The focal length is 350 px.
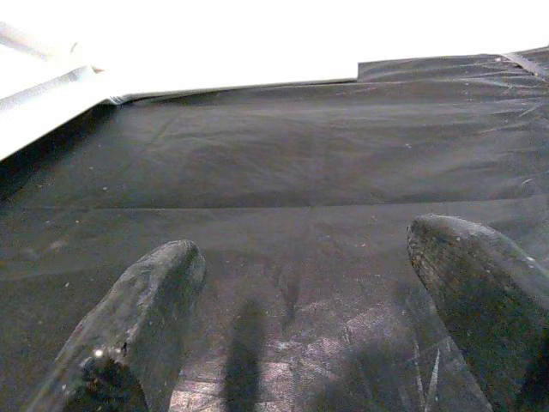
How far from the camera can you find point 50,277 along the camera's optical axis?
20.5 cm

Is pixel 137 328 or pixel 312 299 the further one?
pixel 312 299

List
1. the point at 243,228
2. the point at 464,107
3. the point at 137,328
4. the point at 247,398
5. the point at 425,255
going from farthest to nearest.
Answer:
the point at 464,107 → the point at 243,228 → the point at 247,398 → the point at 425,255 → the point at 137,328

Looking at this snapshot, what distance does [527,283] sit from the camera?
62 millimetres

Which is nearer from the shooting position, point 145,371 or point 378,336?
point 145,371

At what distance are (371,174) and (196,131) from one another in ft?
0.69

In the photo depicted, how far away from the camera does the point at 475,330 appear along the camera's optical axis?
0.238 ft

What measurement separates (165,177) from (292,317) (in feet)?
0.62

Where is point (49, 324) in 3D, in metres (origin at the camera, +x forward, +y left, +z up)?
(0.174, 0.114, -0.062)

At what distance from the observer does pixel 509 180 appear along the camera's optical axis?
249 millimetres

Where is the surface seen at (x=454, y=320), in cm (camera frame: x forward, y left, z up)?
(8.0, -4.2, -2.8)

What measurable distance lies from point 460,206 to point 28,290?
0.886 feet

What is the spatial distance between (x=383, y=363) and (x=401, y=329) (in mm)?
20

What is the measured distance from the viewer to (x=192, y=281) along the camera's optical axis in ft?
0.29

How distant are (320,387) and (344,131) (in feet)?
0.86

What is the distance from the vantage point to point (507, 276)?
65mm

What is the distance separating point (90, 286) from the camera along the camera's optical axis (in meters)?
0.20

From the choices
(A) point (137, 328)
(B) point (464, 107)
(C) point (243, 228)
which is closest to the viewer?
(A) point (137, 328)

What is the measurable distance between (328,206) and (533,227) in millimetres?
124

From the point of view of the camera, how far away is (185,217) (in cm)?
25.2

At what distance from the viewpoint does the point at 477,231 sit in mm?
78

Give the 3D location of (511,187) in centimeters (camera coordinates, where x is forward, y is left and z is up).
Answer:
(24.2, -16.6, 1.0)
